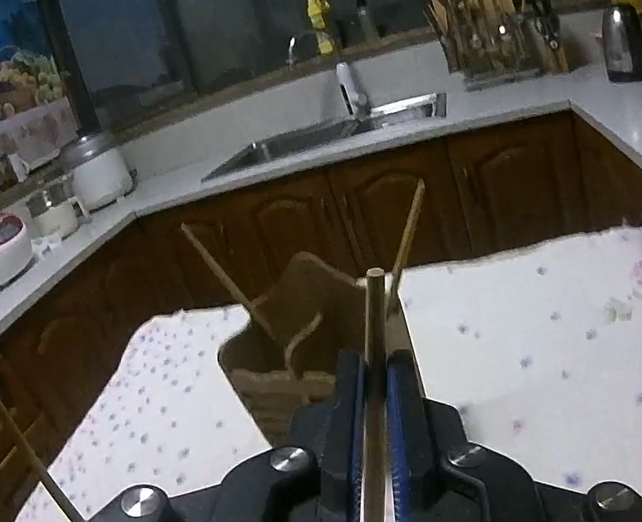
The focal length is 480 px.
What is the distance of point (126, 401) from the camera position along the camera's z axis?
2.076ft

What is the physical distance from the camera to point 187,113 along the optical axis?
198.2 centimetres

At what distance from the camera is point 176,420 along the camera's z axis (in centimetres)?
56.1

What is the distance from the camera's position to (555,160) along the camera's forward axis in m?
1.22

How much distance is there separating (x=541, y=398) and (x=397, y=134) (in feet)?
3.33

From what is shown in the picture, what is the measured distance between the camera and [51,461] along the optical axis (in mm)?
1078

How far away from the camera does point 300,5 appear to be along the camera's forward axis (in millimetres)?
1829

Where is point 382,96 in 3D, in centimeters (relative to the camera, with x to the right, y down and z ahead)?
(22.8, -62.6, 175.3)

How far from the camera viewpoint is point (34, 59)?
76.62 inches

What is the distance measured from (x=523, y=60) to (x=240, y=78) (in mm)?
1206

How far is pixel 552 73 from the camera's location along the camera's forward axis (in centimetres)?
144.6

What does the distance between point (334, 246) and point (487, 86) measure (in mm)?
767

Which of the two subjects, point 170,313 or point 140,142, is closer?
point 170,313

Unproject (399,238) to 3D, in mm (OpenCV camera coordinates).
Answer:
(232, -67, 1428)

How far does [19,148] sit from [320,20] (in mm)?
1449

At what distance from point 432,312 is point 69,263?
113.9cm

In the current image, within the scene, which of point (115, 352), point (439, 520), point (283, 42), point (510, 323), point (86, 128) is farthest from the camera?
point (86, 128)

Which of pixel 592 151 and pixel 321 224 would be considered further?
pixel 321 224

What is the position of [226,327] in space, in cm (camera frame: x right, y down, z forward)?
(-14.5, 10.2, 72.3)

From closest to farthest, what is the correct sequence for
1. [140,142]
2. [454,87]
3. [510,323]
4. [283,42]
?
[510,323] < [454,87] < [283,42] < [140,142]

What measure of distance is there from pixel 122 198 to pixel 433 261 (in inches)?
49.75

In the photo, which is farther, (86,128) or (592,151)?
(86,128)

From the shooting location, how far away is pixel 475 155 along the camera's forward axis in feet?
4.15
